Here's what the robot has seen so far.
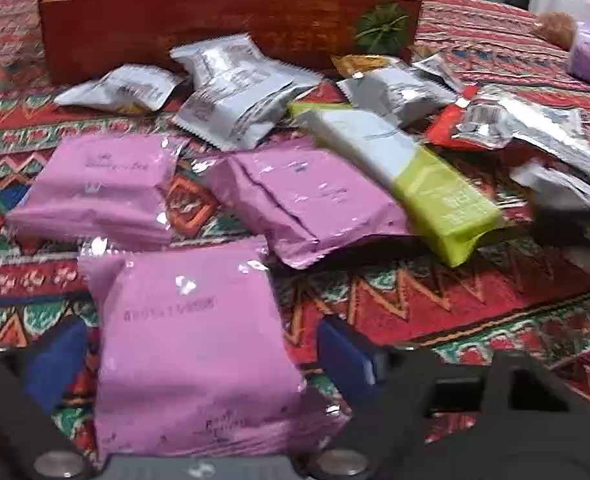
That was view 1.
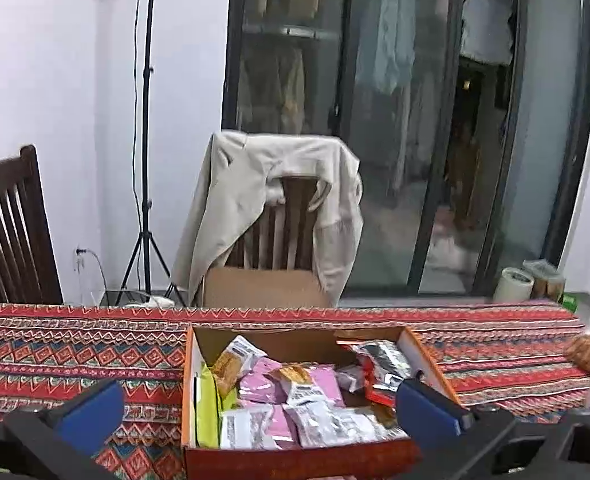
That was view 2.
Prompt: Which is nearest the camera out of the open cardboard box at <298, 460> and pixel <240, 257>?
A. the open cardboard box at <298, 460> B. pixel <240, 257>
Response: A

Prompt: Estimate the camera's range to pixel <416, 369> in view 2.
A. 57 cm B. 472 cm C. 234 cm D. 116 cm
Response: A

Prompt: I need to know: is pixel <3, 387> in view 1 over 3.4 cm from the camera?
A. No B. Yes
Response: B

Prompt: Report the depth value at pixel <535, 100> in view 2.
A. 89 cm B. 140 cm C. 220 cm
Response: C

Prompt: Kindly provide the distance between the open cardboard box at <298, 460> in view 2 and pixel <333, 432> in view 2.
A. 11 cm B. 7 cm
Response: B

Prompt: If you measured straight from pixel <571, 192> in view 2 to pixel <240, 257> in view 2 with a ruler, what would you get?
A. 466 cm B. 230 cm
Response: B

